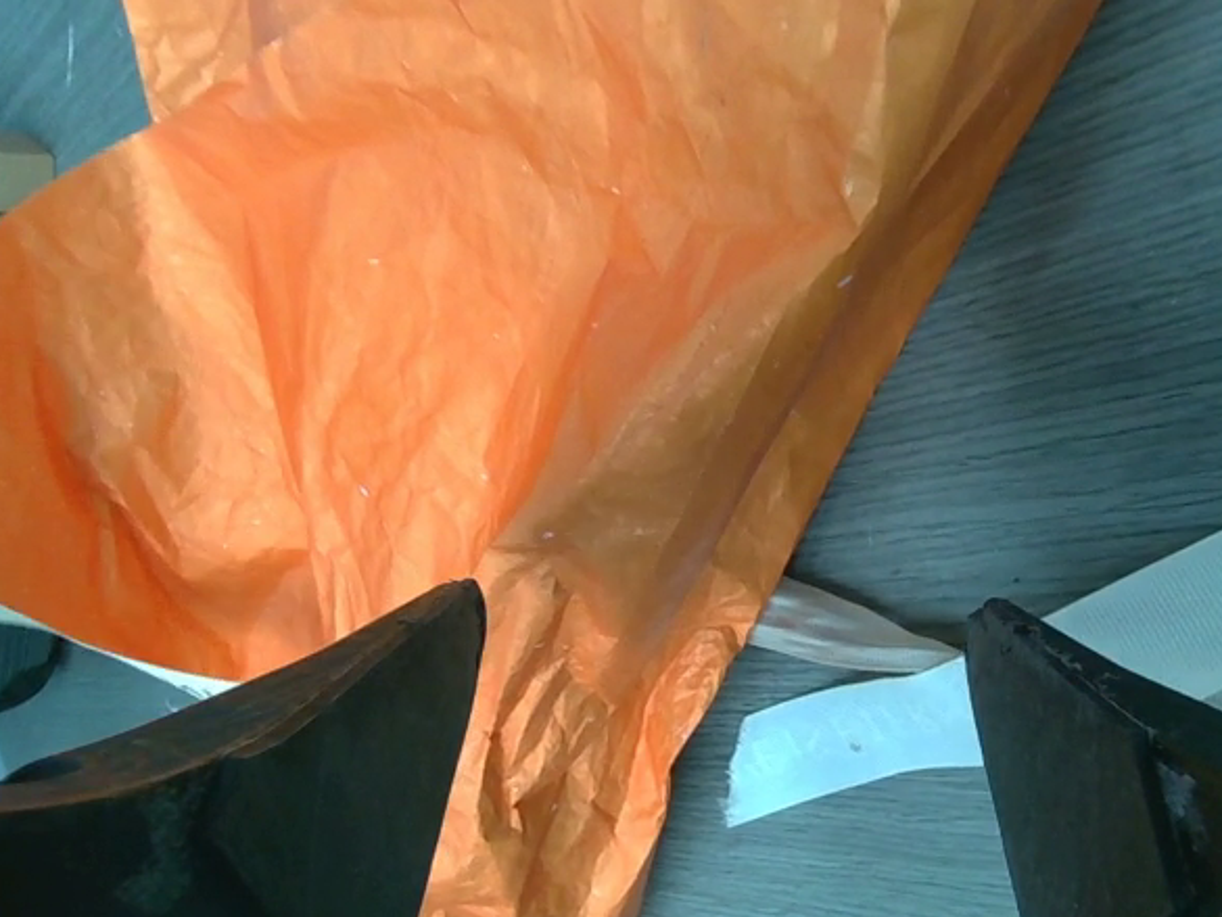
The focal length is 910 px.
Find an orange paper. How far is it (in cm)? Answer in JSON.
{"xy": [454, 318], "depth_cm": 17.9}
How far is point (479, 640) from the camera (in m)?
0.151
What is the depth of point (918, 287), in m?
0.167
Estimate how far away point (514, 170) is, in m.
0.152
